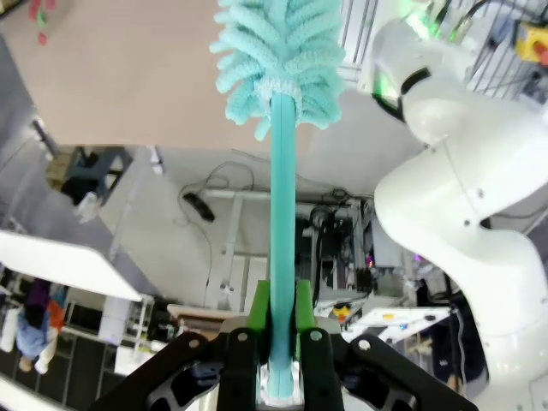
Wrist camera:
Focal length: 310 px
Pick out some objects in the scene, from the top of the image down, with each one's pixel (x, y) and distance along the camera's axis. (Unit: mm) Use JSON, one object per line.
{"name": "white plastic bag", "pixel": [90, 205], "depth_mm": 1540}
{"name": "black power adapter", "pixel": [199, 205], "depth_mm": 2319}
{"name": "white table", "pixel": [74, 265], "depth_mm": 1287}

